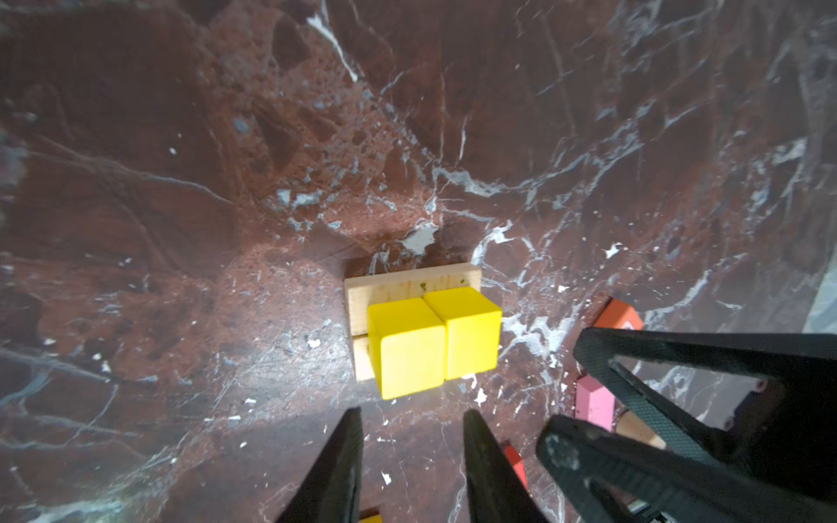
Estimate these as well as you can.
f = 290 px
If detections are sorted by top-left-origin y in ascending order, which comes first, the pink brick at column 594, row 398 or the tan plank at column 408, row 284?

the tan plank

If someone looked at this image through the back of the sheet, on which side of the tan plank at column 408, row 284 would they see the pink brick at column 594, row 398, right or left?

left

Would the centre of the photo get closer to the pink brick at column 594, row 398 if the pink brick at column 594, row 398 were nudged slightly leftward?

yes

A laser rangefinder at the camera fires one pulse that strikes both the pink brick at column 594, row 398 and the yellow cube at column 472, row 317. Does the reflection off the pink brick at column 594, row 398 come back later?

yes

